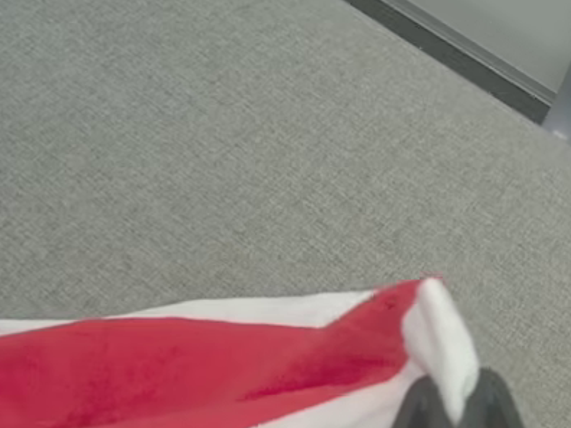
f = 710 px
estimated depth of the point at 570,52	59.6 centimetres
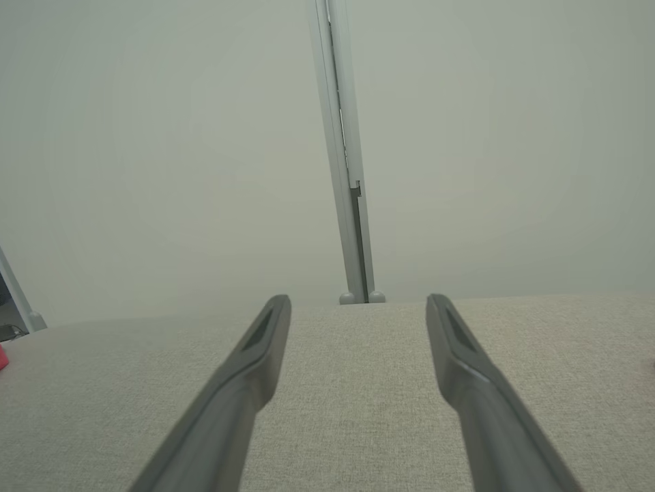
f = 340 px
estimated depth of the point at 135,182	82.5 centimetres
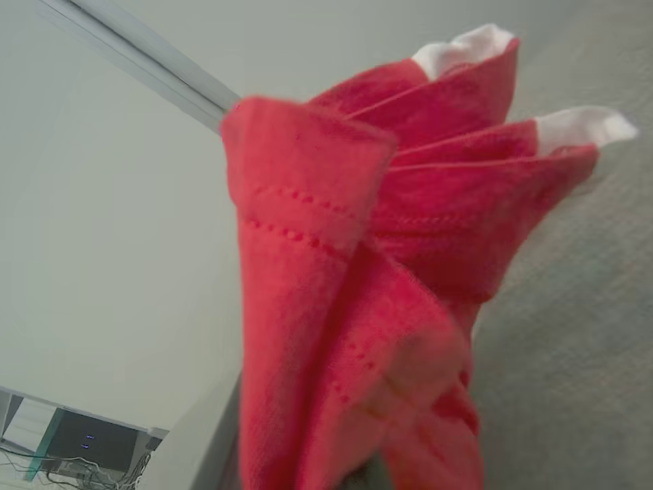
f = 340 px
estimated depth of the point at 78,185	56.0 centimetres
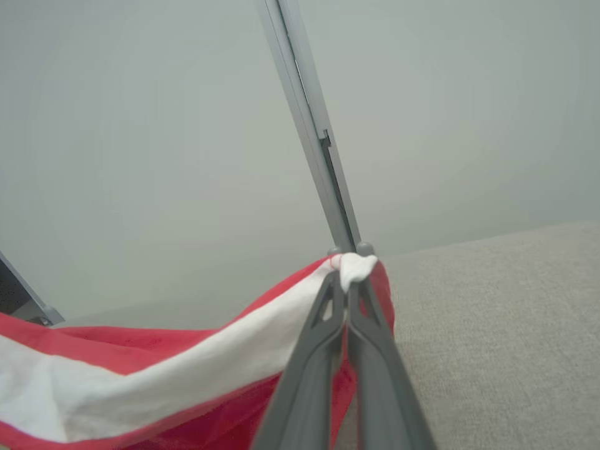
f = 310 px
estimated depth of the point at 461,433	15.6 centimetres
